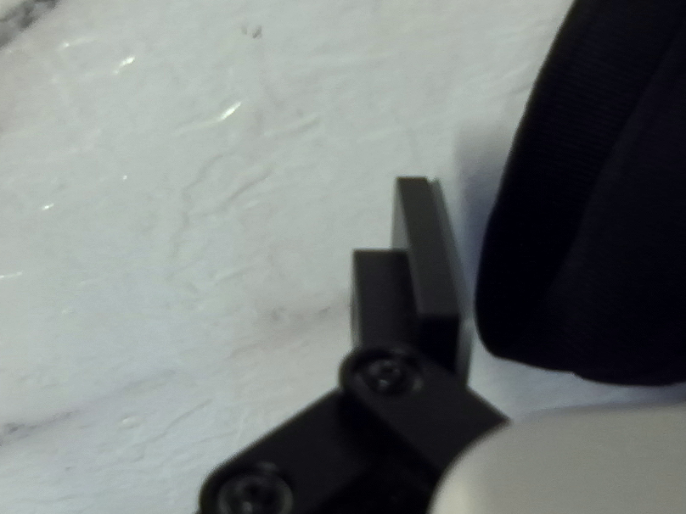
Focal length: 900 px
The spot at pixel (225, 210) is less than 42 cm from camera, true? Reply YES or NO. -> YES
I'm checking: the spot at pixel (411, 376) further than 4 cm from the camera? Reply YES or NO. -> YES
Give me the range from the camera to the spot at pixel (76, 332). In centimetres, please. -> That's 19.2 cm.
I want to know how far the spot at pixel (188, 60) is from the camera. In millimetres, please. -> 163 mm or so.
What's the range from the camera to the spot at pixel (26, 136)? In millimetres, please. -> The spot at pixel (26, 136) sits about 168 mm away.
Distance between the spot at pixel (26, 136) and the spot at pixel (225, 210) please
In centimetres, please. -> 4.1 cm
